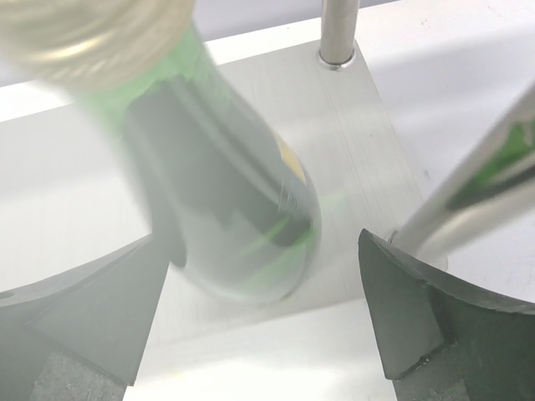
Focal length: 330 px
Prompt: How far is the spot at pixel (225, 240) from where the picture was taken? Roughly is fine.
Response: 0.12 m

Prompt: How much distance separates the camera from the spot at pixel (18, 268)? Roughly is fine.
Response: 0.22 m

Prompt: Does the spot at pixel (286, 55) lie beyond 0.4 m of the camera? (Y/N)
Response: N

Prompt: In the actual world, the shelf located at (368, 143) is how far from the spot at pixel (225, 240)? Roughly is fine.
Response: 0.14 m

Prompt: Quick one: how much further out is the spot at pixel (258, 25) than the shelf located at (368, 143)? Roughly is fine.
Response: 0.13 m

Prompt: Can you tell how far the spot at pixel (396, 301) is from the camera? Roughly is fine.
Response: 0.10 m

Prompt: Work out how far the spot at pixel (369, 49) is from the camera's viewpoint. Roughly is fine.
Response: 0.33 m

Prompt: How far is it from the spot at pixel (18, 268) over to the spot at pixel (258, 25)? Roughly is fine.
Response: 0.31 m

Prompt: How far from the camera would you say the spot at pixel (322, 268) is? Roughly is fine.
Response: 0.20 m

